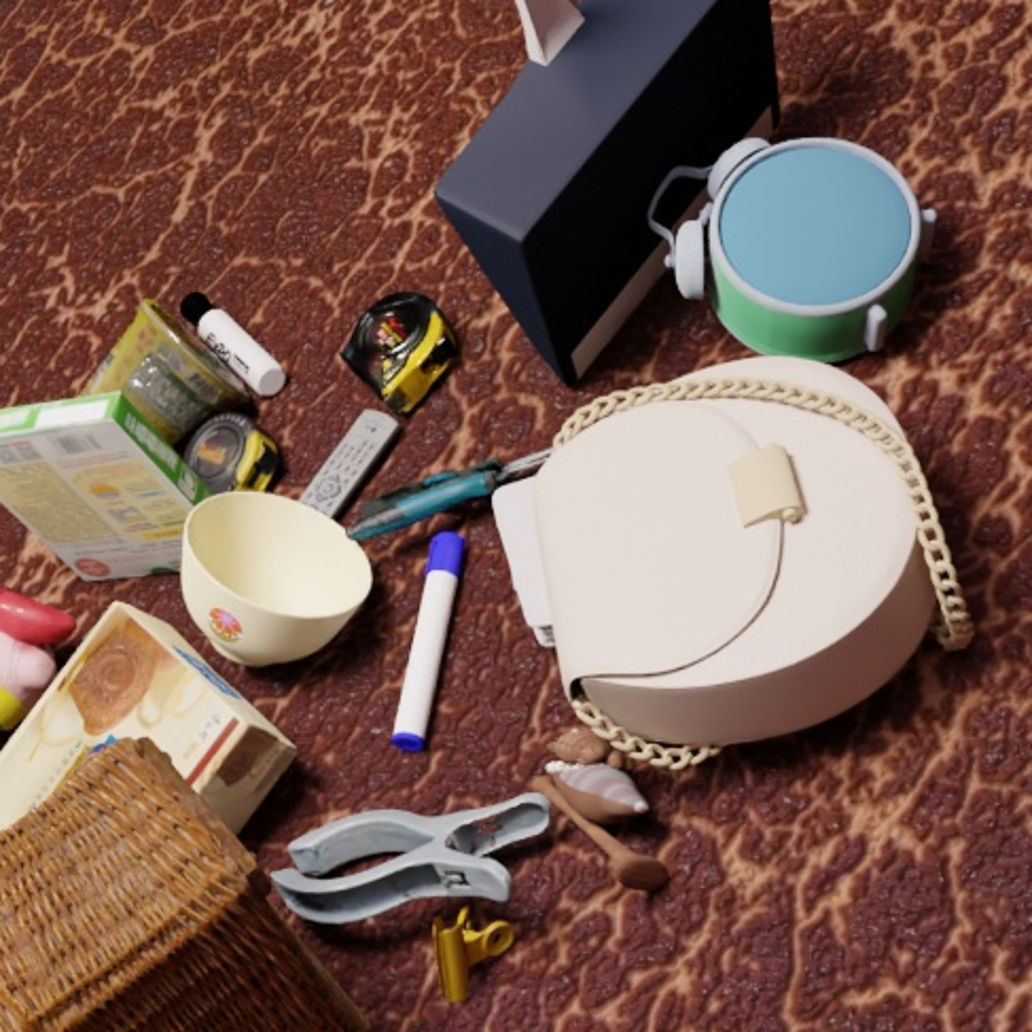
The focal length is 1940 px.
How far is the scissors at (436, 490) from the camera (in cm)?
121.0
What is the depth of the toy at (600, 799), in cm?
104.9
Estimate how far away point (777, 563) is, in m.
0.999
